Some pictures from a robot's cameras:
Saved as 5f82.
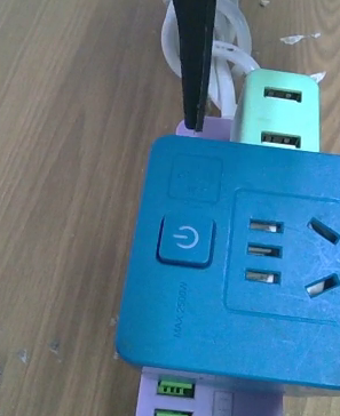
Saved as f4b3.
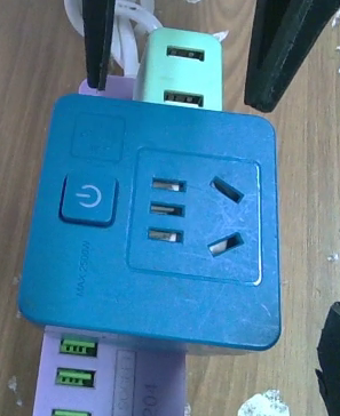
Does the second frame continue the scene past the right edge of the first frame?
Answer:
yes
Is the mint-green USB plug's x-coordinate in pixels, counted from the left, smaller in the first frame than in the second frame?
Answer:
no
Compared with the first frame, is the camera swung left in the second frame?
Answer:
no
